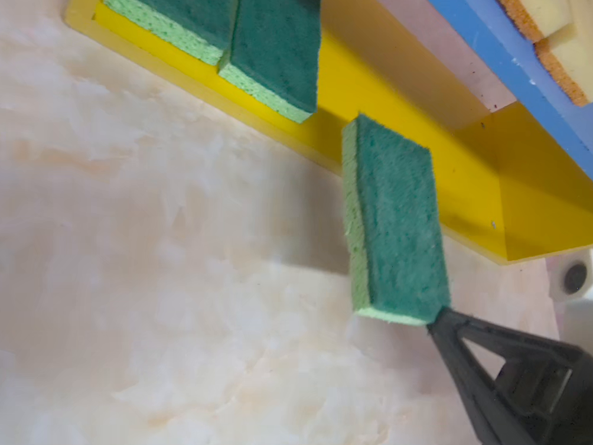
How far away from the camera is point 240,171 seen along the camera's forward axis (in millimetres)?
275

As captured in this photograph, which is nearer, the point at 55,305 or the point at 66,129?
the point at 55,305

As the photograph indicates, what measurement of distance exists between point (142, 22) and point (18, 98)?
0.080 meters

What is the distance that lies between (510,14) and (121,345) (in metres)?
0.265

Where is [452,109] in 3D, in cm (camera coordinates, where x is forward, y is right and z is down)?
(50.1, 18.1, -12.1)

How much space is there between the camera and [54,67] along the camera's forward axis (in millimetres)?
209

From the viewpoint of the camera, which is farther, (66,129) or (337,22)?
(337,22)

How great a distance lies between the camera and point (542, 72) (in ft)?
0.862

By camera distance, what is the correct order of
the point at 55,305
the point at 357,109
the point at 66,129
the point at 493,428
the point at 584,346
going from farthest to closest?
the point at 357,109
the point at 584,346
the point at 493,428
the point at 66,129
the point at 55,305

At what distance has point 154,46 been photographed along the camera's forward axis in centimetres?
24.0

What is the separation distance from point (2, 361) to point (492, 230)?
1.608 ft

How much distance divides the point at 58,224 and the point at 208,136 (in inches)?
4.32

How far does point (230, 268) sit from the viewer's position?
24.7 cm

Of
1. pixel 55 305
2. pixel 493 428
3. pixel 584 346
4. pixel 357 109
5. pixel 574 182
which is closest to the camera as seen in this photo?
pixel 55 305

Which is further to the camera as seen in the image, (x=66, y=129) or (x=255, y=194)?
(x=255, y=194)

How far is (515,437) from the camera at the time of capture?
0.216m

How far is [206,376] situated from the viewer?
0.711ft

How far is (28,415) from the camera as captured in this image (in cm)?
15.7

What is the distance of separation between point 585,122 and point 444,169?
145mm

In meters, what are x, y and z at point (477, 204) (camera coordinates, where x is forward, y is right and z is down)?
(0.483, 0.207, -0.017)

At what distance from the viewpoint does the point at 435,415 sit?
350 mm

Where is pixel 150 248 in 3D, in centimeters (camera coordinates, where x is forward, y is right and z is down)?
(21.6, -8.2, 1.4)

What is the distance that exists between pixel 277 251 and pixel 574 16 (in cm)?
21.5
